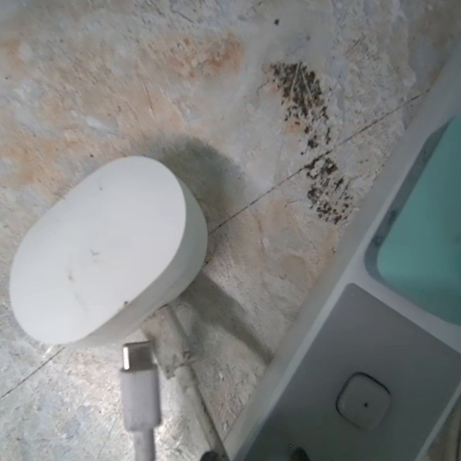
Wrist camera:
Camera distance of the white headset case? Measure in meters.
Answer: 0.099 metres
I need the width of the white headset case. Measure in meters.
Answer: 0.042 metres
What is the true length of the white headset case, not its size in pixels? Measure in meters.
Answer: 0.060 metres
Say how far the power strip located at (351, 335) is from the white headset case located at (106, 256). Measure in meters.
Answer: 0.070 metres
